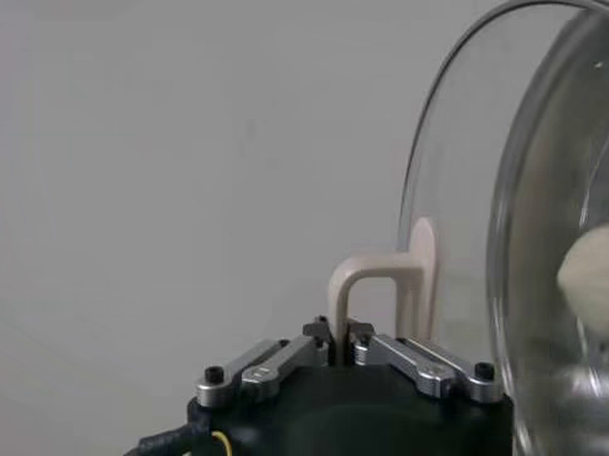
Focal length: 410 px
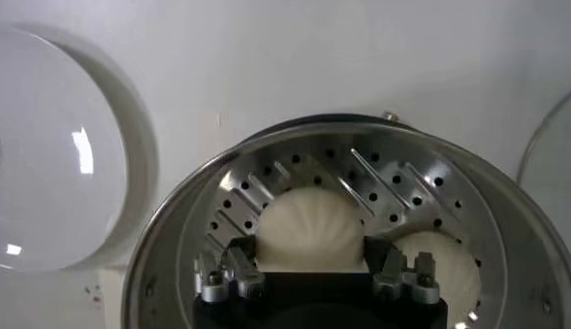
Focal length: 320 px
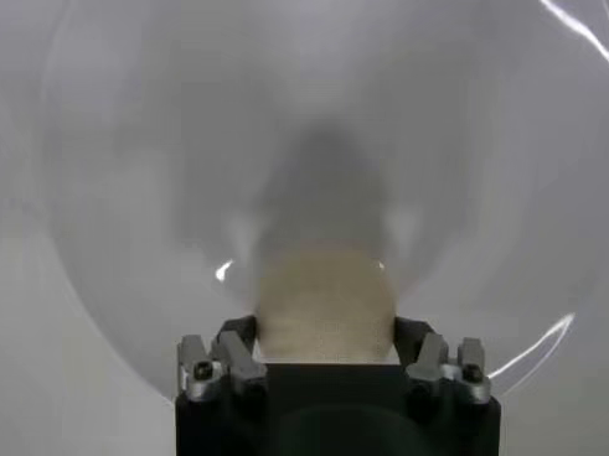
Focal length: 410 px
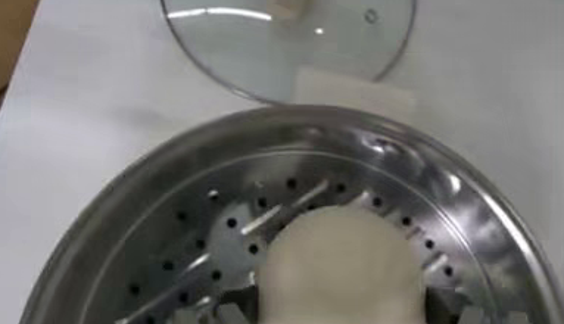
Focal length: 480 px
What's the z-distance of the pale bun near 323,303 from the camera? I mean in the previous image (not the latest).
About 224 millimetres.
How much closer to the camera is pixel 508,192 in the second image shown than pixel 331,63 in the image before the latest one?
54 millimetres.
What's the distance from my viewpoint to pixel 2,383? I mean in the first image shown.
About 555 millimetres.
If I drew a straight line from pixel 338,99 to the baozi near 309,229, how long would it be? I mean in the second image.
About 220 millimetres.
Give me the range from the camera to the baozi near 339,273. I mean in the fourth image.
About 212 millimetres.
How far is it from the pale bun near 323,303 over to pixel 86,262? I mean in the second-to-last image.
About 132 millimetres.
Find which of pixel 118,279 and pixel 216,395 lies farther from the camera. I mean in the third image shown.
Pixel 118,279.
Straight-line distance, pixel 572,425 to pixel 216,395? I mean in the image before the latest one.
About 256 millimetres.
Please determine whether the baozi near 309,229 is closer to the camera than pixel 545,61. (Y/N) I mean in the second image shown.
Y.
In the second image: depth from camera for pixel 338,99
About 385 millimetres.
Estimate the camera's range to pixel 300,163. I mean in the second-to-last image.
About 236 millimetres.
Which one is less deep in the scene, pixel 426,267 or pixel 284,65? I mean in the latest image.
Pixel 426,267.
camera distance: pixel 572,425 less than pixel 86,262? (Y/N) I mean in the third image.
N.
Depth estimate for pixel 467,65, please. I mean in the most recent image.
About 535 millimetres.
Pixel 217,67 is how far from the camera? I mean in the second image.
About 393 millimetres.
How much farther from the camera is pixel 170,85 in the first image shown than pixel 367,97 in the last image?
211 millimetres.
